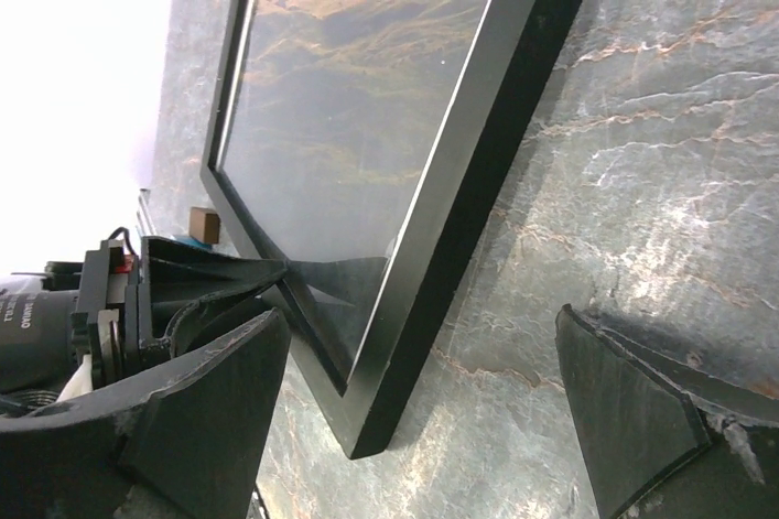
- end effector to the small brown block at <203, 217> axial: 0.24 meters
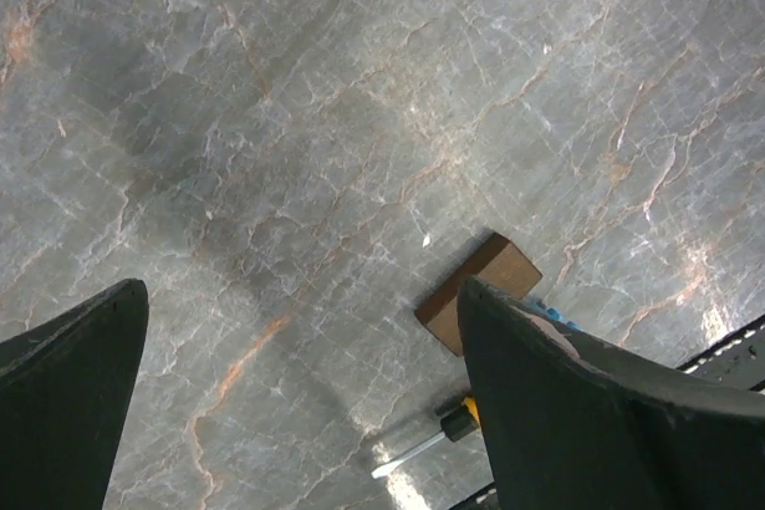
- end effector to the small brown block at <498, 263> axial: 0.07 meters
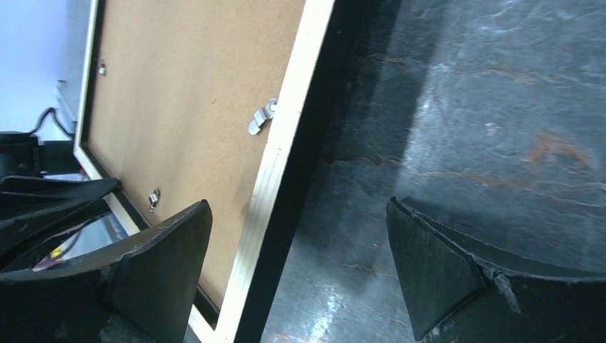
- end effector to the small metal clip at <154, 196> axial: 0.06 meters
